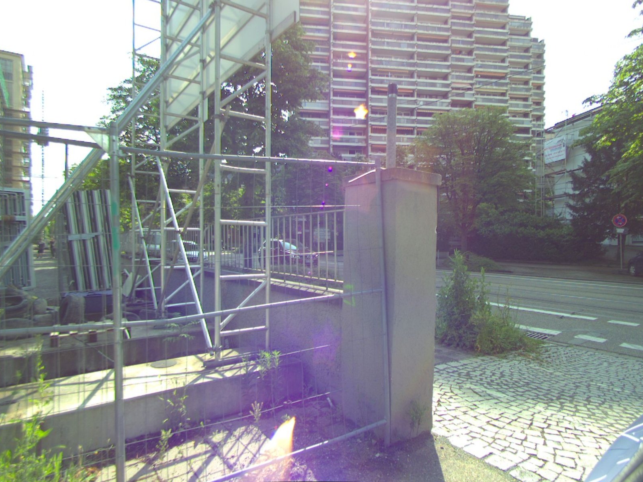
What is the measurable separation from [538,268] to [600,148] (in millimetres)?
7279

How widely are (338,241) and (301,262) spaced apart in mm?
968

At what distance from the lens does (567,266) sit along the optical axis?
23053 millimetres

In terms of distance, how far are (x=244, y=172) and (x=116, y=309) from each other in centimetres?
889

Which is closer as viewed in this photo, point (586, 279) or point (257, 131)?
point (257, 131)

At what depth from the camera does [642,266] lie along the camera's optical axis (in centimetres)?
1834

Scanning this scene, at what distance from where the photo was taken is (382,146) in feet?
10.2

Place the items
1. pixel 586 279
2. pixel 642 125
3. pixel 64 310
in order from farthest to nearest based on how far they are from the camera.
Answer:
pixel 586 279 > pixel 642 125 > pixel 64 310

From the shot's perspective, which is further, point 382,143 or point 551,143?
point 551,143

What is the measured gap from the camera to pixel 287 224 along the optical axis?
4.17 metres

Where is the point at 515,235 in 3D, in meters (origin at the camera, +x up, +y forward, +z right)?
(0.33, 27.79, 13.38)

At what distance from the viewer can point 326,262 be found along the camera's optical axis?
3.46 m

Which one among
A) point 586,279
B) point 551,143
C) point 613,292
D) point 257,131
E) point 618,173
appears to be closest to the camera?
point 257,131

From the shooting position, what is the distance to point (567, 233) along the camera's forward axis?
1022 inches

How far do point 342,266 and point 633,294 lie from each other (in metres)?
12.3

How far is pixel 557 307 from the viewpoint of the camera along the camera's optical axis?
9.61m

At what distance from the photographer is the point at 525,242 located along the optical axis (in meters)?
27.2

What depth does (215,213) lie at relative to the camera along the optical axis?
60988 mm

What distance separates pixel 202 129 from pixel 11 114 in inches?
77.3

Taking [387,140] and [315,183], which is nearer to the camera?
[387,140]

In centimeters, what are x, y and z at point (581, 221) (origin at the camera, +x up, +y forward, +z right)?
(113, 2440, 1567)

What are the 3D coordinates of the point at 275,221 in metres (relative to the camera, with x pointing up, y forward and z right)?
(0.22, 4.50, -0.53)

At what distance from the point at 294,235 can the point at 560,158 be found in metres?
39.4
